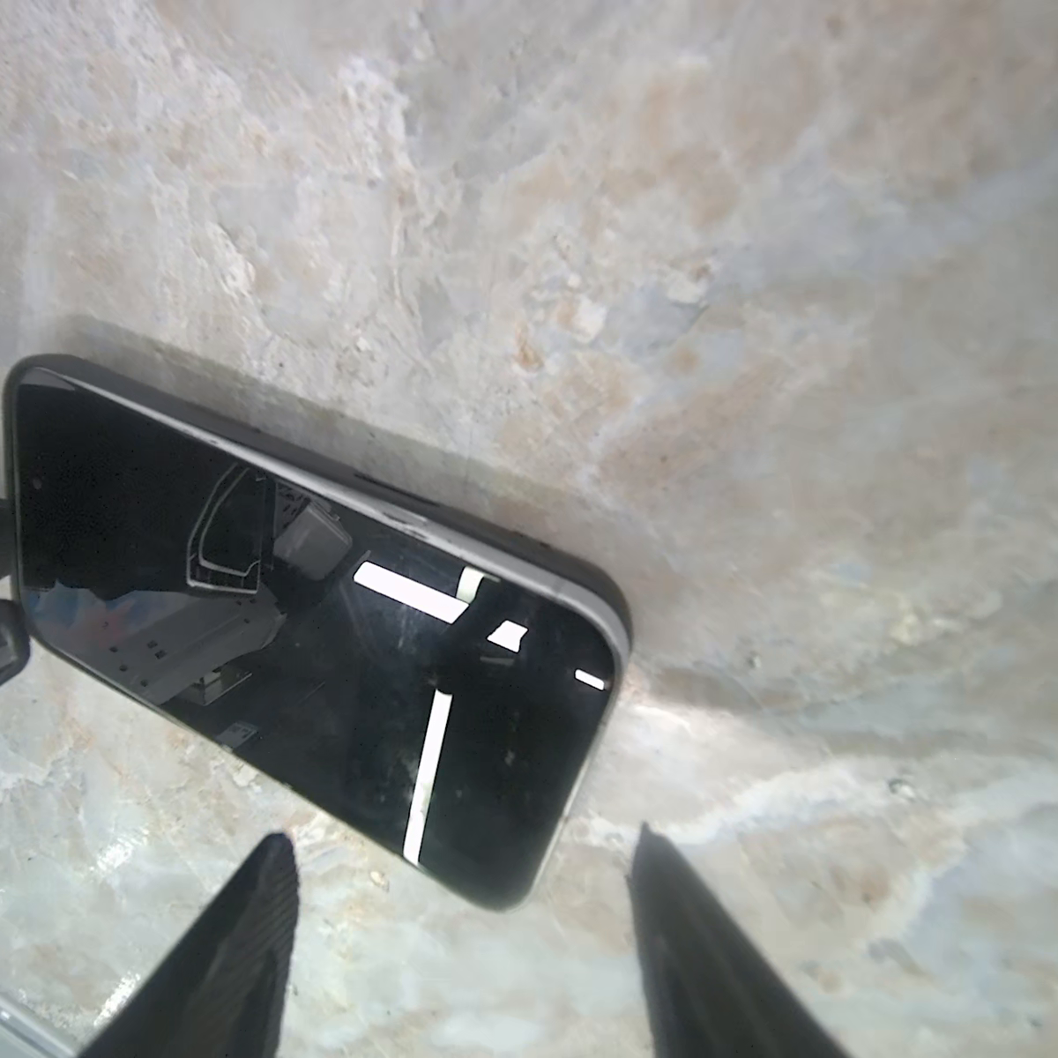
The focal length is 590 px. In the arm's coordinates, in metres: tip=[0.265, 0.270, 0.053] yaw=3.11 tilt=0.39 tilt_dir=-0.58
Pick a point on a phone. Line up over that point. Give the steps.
Phone: at (376, 641)
Where the gripper would land: (504, 755)
Error right in the picture ≈ -0.028 m
Error up in the picture ≈ 0.020 m
Picture right, in the arm's axes = (cos(yaw), sin(yaw)) = (cos(3.11), sin(3.11)) = (-1.000, 0.032)
Picture up, in the arm's axes = (-sin(yaw), cos(yaw)) = (-0.032, -1.000)
Move = error right · picture right + error up · picture up = -0.028 · (-1.000, 0.032) + 0.020 · (-0.032, -1.000) = (0.027, -0.021) m
Target = tip + move = (0.265, 0.270) + (0.027, -0.021) = (0.292, 0.249) m
Distance to move = √(0.027² + (-0.021)²) = 0.034 m
Lined up already (within 0.02 m)? 0.034 ≥ 0.02, so no
